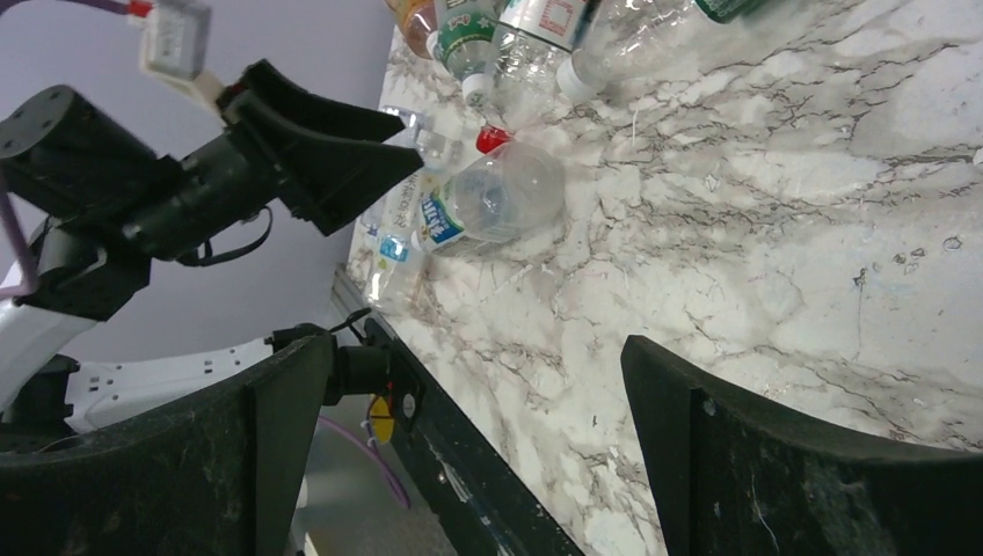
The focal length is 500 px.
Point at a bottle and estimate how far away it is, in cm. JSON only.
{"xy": [500, 199], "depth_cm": 39.5}
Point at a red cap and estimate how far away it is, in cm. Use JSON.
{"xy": [493, 138], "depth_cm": 43.5}
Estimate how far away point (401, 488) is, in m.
0.611
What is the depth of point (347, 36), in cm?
76.5
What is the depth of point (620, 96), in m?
0.370
